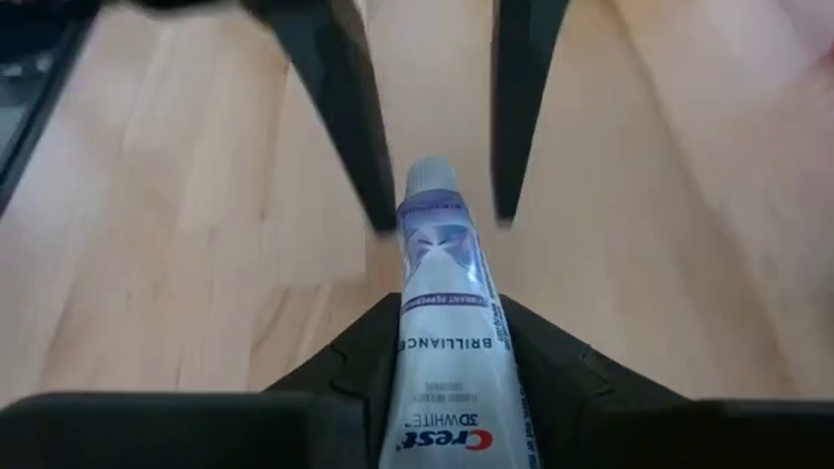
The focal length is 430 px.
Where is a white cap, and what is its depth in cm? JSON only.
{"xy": [433, 175], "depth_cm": 11.8}
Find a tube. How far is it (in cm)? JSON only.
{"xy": [459, 412], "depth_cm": 6.9}
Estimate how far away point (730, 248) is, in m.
0.159
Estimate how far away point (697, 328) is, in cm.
14.7
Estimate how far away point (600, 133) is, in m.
0.192
